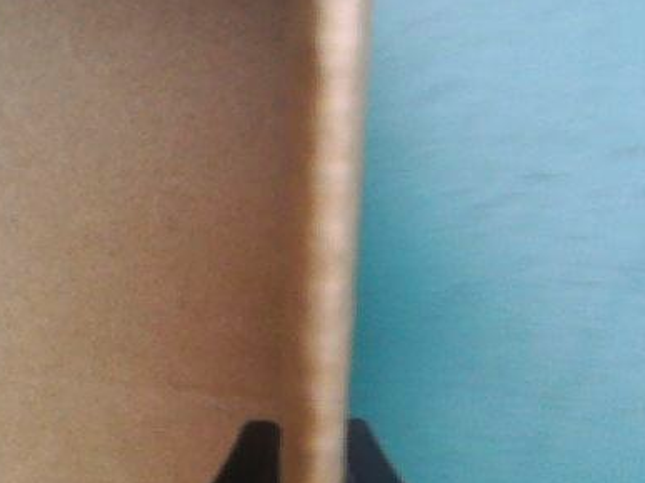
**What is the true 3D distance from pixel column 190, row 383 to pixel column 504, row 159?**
3.6 inches.

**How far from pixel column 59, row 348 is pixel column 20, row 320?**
0.4 inches.

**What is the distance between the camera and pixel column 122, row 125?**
6.5 inches.

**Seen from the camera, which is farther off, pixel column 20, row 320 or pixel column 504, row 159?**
Pixel column 504, row 159.

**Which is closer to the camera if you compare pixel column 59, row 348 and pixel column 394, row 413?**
Pixel column 59, row 348.

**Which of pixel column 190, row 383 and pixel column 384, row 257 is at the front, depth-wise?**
Pixel column 190, row 383.

